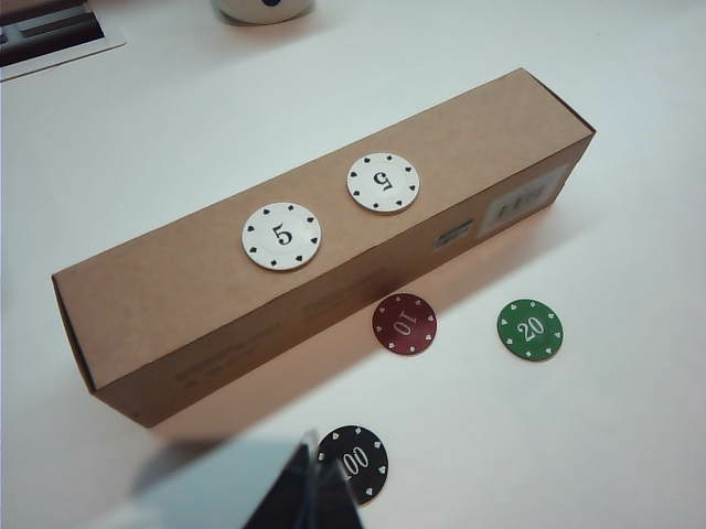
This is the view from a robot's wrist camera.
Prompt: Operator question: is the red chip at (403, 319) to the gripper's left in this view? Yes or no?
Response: no

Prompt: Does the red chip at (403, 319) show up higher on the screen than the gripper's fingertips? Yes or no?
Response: yes

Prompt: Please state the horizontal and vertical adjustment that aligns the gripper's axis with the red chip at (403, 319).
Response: 1.3 in right, then 3.7 in down

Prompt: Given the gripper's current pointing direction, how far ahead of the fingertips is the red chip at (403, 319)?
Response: 7.2 in

